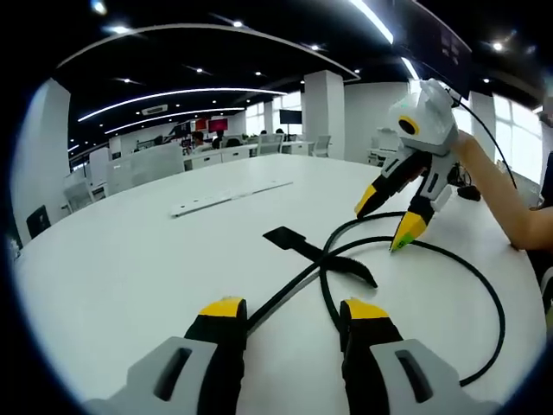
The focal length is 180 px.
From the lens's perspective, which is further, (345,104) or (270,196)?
(345,104)

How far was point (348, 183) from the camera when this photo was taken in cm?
44.2

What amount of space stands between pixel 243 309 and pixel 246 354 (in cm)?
3.4

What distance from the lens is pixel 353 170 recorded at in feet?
1.984

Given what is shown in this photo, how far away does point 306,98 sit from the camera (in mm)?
3882

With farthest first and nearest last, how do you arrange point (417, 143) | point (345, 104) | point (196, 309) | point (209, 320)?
point (345, 104)
point (417, 143)
point (196, 309)
point (209, 320)

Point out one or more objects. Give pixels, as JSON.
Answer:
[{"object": "white desk", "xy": [130, 259]}]

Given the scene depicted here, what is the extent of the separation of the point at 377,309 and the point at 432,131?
179 millimetres

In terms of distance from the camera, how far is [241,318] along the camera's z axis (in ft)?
0.283

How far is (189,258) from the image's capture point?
0.604ft

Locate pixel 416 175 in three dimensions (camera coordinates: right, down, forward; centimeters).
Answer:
(17.0, -5.1, 19.9)

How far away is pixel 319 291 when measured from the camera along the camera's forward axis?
142 millimetres

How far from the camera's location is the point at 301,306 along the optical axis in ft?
0.422

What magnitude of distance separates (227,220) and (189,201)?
0.152 meters

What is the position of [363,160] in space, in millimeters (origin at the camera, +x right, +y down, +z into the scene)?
(2008, -1456, 4542)

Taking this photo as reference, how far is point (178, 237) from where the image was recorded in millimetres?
226

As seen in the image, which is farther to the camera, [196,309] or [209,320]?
[196,309]

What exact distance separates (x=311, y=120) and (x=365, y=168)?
12.864ft
